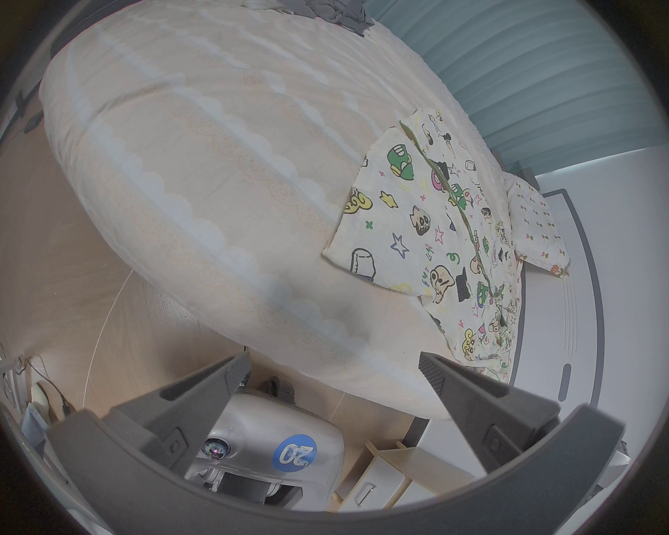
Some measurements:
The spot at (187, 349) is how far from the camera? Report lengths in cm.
Approximately 37.8 cm
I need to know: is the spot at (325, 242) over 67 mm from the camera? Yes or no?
Yes
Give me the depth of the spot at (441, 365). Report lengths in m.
Approximately 0.070 m
